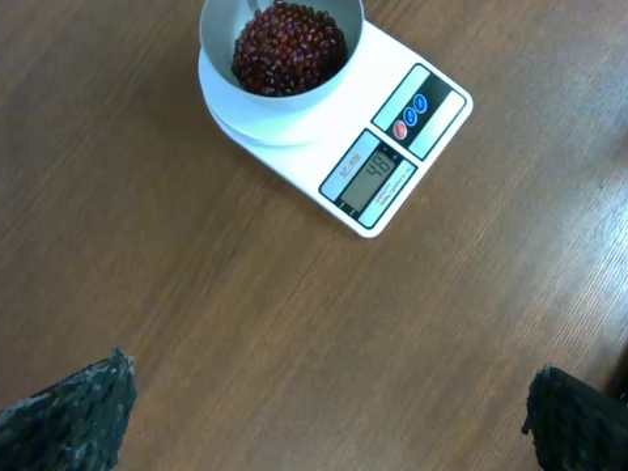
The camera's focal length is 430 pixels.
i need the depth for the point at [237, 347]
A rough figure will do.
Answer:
36 centimetres, roughly.
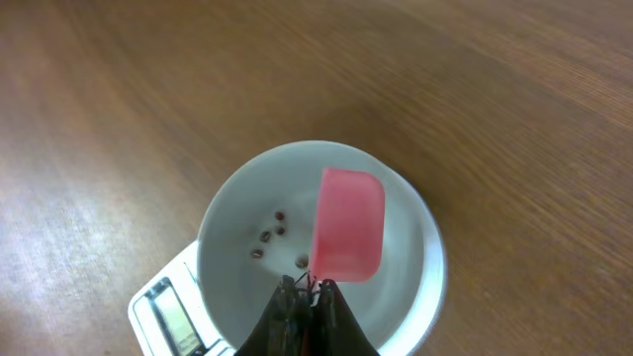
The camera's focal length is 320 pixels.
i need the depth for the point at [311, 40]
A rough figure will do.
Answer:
34 centimetres, roughly.
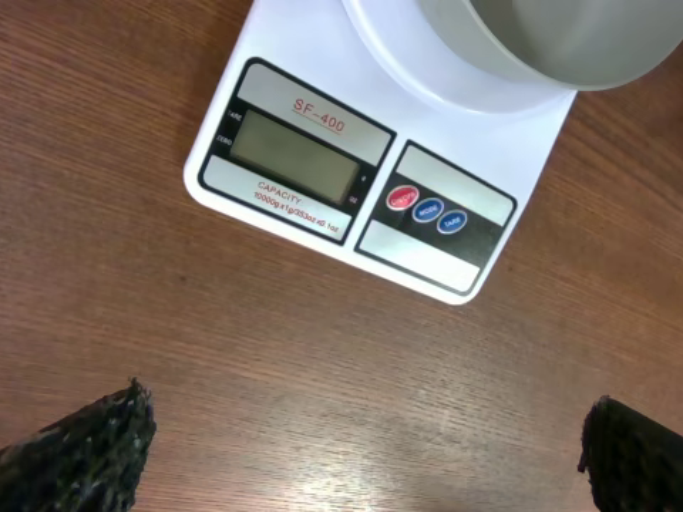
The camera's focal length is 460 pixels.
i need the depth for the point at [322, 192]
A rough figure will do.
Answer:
20 centimetres, roughly.
